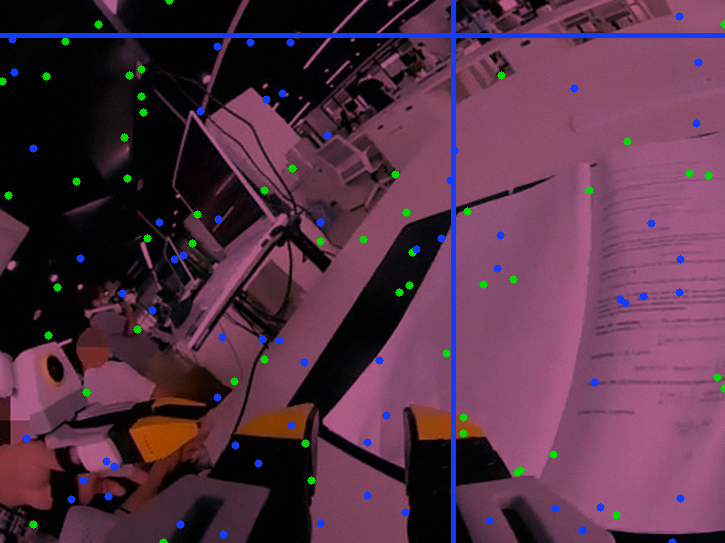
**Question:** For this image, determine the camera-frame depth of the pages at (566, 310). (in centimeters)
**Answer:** 16.9 cm

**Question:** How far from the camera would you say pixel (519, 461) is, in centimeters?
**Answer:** 12.6 cm

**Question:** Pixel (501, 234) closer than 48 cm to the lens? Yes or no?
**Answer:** Yes

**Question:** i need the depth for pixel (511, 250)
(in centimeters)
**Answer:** 25.8 cm

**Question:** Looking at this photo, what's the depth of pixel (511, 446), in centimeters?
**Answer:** 13.6 cm

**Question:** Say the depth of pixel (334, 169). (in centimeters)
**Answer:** 334.5 cm

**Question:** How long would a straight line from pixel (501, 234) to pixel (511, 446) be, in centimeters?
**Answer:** 20.8 cm

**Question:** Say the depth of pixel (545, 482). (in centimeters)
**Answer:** 10.6 cm

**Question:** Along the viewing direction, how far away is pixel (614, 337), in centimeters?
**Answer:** 13.0 cm

